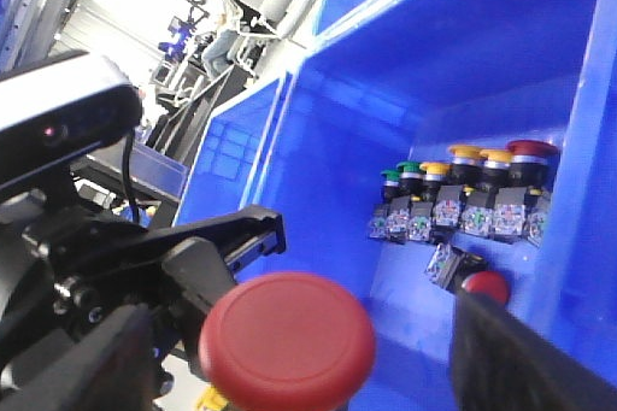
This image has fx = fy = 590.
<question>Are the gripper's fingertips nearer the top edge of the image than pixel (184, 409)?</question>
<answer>Yes</answer>
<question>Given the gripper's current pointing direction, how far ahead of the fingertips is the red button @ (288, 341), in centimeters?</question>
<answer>0.6 cm</answer>
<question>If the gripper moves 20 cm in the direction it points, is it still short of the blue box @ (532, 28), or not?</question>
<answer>Yes</answer>
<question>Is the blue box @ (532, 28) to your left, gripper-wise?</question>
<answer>No</answer>
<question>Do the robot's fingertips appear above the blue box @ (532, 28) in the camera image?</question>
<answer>No</answer>
